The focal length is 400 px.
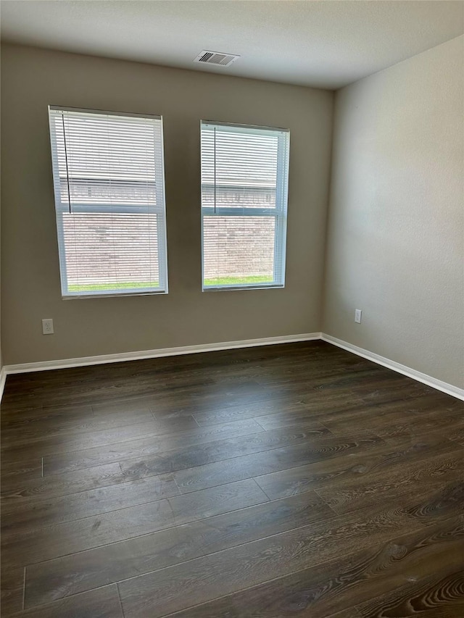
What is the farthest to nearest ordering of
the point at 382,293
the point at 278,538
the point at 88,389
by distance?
the point at 382,293 → the point at 88,389 → the point at 278,538

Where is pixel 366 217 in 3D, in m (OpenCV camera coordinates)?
(1.28, -0.87, 3.76)

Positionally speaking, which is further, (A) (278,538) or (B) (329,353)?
(B) (329,353)

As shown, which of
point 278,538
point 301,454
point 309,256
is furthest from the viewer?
point 309,256

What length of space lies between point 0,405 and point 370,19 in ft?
11.6

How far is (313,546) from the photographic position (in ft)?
5.16

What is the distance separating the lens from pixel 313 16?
97.8 inches

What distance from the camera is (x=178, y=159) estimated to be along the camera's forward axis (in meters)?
3.55

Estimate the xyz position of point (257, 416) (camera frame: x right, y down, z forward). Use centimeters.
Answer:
(17, 72, 266)

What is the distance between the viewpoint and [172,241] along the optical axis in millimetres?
3656

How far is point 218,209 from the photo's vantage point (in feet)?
12.4

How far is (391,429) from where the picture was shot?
2.50 meters

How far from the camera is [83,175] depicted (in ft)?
10.8

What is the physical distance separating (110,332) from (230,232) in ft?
4.88

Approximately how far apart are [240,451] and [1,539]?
1.18 m

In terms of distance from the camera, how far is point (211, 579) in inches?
55.9

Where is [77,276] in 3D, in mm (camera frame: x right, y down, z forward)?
(-1339, -282, 3430)

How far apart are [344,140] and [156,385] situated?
299cm

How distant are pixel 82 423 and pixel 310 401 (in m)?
1.58

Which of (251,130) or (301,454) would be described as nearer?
(301,454)

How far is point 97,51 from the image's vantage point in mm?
3057

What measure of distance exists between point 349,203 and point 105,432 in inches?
121
